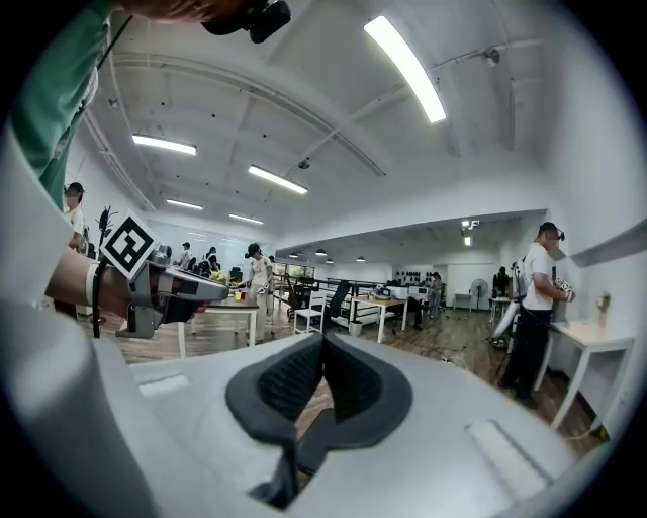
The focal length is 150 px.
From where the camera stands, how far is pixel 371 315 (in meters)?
4.053

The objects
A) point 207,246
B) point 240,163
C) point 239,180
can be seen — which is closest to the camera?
point 240,163

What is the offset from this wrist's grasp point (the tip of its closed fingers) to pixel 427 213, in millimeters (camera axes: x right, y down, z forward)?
(1796, -860, 2215)

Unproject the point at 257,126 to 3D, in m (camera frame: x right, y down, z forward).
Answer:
(-1.289, -2.532, 2.207)

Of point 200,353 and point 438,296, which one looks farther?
point 438,296

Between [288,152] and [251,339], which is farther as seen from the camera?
[288,152]

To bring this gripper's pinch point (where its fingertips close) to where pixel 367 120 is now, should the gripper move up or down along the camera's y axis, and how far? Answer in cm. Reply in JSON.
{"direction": "up", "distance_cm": 232.4}

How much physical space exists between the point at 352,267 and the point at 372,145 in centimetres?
468.1

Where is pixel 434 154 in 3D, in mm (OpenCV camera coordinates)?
(2105, -2041, 2212)

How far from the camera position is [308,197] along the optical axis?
498.2 cm

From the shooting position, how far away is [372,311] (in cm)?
416.0

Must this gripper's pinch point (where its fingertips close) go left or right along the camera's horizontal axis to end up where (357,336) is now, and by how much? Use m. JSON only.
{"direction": "right", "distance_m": 0.663}

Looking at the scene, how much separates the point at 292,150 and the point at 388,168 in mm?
2157

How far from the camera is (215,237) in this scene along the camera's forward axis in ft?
17.791

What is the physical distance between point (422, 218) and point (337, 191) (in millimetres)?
2667

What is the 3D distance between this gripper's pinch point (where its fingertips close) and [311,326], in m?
3.402

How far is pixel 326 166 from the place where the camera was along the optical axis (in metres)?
3.333

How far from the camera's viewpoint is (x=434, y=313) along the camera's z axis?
4528 mm

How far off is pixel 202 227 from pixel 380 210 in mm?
6470

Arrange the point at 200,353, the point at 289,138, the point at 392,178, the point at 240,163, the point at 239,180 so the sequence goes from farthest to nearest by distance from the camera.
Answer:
the point at 239,180
the point at 240,163
the point at 392,178
the point at 289,138
the point at 200,353

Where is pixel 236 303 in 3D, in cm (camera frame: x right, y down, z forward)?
(-100.0, 48.4, 153.8)

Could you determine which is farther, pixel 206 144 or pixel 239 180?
pixel 239 180

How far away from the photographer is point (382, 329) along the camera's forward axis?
101.19 inches

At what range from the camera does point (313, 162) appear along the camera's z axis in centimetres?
322.1

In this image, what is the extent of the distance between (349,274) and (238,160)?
5.521 metres

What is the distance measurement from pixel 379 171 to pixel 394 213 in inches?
42.00

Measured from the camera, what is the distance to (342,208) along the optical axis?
405.2 centimetres
